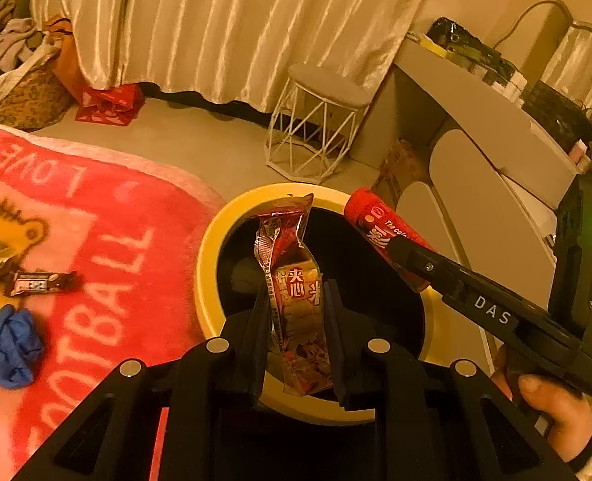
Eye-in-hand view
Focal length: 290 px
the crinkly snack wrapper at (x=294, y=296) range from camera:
109 millimetres.
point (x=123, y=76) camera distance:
1041 millimetres.
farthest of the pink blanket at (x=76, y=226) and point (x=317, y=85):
Point (x=317, y=85).
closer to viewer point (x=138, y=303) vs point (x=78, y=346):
Point (x=78, y=346).
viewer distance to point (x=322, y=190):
352 millimetres.
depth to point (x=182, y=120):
1244 millimetres.
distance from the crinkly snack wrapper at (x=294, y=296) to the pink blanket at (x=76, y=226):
251 millimetres.
